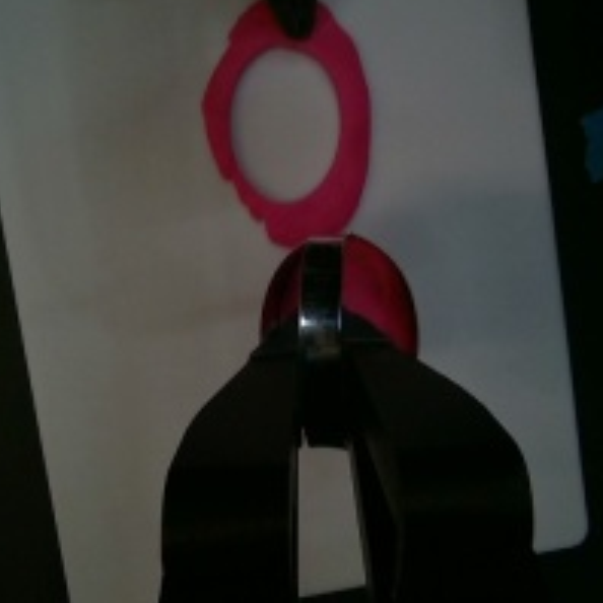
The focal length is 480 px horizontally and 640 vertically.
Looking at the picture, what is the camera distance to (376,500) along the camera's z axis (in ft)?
0.362

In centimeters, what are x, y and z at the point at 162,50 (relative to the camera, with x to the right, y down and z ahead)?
(-6.8, -9.2, 22.9)

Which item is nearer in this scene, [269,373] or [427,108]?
[269,373]

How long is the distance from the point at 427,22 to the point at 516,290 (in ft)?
0.346

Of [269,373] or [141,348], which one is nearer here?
[269,373]

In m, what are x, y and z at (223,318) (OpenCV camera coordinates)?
(-0.039, 0.006, 0.238)

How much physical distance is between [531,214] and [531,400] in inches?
2.70

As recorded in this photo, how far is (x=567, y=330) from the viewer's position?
237 millimetres

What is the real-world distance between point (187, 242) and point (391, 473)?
6.93 inches

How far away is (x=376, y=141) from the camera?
0.229 metres

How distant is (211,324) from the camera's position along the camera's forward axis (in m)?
0.239

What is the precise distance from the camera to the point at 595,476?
244mm

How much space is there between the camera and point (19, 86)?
232 millimetres

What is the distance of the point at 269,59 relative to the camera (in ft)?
0.747

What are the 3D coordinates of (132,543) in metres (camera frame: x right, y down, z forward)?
(-0.089, 0.095, 0.250)

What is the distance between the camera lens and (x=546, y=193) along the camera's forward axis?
228 millimetres

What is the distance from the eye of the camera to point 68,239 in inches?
9.34

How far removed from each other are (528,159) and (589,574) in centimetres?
16.3

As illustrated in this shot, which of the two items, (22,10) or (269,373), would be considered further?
(22,10)

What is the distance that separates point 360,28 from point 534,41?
8.2 centimetres

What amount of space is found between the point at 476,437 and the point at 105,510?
0.225m
